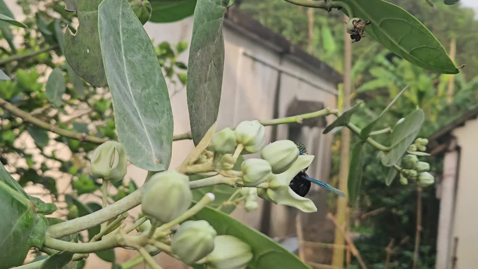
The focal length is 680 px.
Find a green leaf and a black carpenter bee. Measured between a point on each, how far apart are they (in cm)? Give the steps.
Green leaf: at (254, 240), depth ~ 25.5 cm
Black carpenter bee: at (306, 180), depth ~ 32.3 cm
Difference across the image ~ 3.2 cm
Depth difference = 32.3 - 25.5 = 6.8 cm
Total distance = sqrt(difference across the image**2 + depth difference**2) = sqrt(3.2**2 + 6.8**2) = 7.5 cm
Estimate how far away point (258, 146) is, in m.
0.263
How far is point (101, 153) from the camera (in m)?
0.281
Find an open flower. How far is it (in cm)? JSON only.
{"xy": [283, 189], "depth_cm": 26.5}
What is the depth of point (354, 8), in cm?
35.0
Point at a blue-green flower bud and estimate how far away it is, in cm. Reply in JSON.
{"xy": [228, 254], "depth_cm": 24.9}
